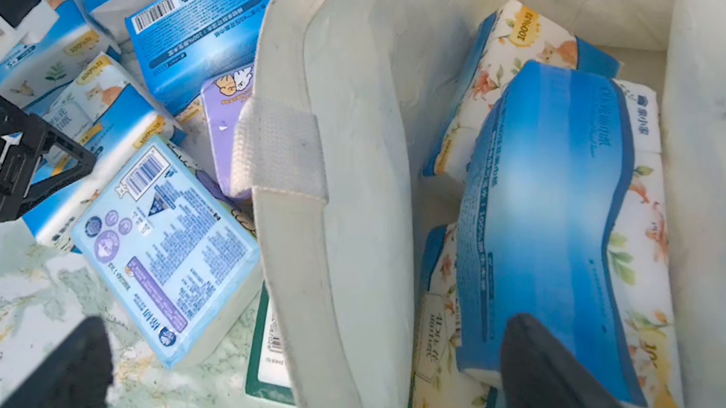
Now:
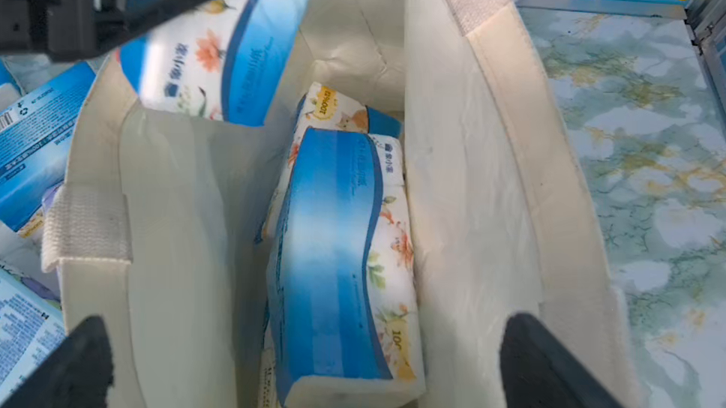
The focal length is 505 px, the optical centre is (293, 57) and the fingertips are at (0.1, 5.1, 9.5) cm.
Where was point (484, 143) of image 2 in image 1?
out of view
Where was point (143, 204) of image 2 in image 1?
[333, 129]
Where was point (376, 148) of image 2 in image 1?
[625, 100]
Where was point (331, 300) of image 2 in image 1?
[562, 287]
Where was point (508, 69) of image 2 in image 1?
out of view
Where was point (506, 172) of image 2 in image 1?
out of view
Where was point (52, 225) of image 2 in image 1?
[241, 143]
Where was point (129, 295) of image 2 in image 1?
[326, 240]
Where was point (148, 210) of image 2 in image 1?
[339, 137]
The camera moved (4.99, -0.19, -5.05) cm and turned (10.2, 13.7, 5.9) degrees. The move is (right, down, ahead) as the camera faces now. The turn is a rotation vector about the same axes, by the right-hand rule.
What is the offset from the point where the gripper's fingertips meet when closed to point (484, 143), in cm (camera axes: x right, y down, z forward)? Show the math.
Same point in image 1: out of view, so can't triangulate
Depth by eye ≈ 24.6 cm
Right of the camera ≈ 9.3 cm
Down from the camera ≈ 3.9 cm
From the fingertips = (right, down, depth) - fingertips = (9.3, 3.9, 24.6) - (0.1, 5.1, 9.5) = (9.2, -1.2, 15.1) cm
Would the fingertips close on that exact spot? no
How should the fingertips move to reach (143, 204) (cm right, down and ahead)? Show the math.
Same point in image 1: (333, 129)
Lens distortion: small
Without the rotation = (333, 129) rotated by (-10.2, -13.7, -5.9) degrees = (223, 227)
Shift in x = 223 - 143 = 80 px
Pixels from centre = 223 - 293 = -70 px
Depth = (focal length · move right - pixels from centre · move ahead) / shift = (505 · 4.99 - (-70) · (-5.05)) / 80 = (2519.95 - 353.5) / 80 = 2166.45 / 80 = 27.1 cm
Right of the camera ≈ -8.1 cm
Down from the camera ≈ 7.4 cm
From the fingertips = (right, down, depth) - fingertips = (-8.1, 7.4, 27.1) - (0.1, 5.1, 9.5) = (-8.2, 2.3, 17.6) cm
Would the fingertips close on that exact spot? no
